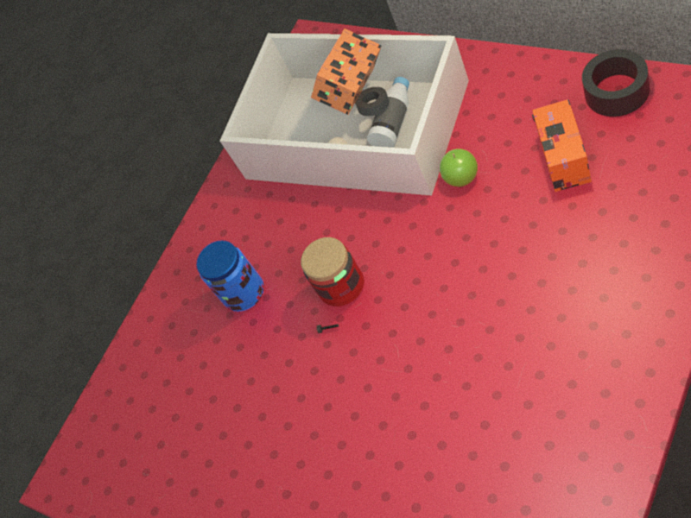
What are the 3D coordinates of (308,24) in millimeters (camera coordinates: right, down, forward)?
(-77, -491, 2037)

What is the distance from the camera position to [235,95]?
9.794 ft

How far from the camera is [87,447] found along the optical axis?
5.443 feet

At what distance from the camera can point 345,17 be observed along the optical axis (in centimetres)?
301.1

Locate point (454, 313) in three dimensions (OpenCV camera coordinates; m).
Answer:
(0.176, 0.088, 1.569)

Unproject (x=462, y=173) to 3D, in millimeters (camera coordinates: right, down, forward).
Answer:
(199, -146, 1651)

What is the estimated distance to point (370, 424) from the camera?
1514mm

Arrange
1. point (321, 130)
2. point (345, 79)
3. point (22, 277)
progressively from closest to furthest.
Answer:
point (345, 79) < point (321, 130) < point (22, 277)

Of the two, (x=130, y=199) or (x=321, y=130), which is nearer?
(x=321, y=130)

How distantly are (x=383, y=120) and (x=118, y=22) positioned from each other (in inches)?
74.85

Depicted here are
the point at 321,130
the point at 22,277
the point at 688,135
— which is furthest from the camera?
the point at 22,277

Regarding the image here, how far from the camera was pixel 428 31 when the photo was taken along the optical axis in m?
2.423

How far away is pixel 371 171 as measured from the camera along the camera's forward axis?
1.698 metres

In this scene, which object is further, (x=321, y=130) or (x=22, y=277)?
(x=22, y=277)

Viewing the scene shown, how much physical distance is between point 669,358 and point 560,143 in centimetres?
39.3

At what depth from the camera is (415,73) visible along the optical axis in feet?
6.005

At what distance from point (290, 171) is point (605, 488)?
2.612 ft

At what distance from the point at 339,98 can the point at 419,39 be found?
0.181 meters

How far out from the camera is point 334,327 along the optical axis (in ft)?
5.313

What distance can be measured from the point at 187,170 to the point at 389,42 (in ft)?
4.085

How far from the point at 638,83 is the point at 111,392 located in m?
1.047

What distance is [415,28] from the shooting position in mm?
2435

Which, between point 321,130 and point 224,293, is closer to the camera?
point 224,293
